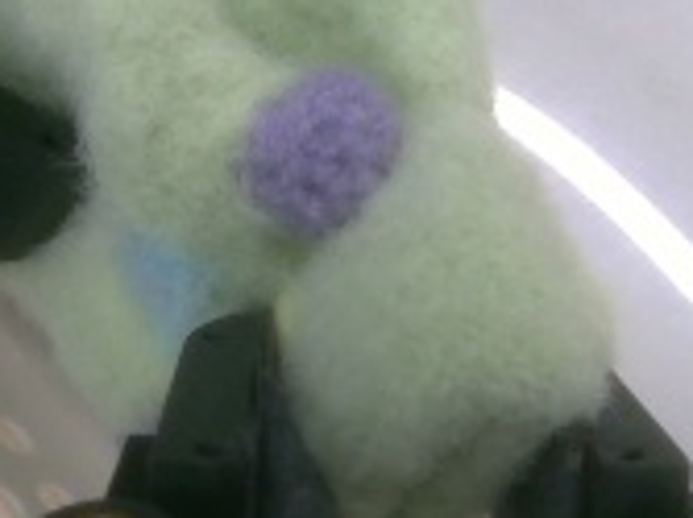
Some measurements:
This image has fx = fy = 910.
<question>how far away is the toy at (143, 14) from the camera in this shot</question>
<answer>The camera is 10.1 cm from the toy at (143, 14).</answer>
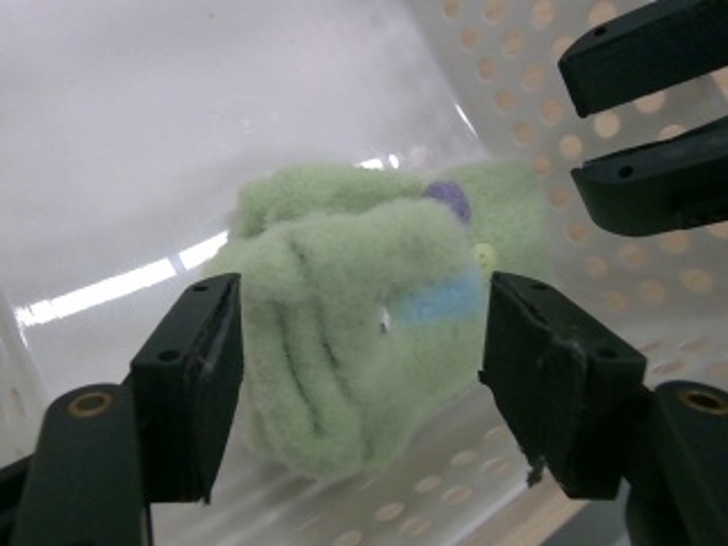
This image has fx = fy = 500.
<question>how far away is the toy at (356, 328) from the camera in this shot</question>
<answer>The camera is 12.2 cm from the toy at (356, 328).</answer>
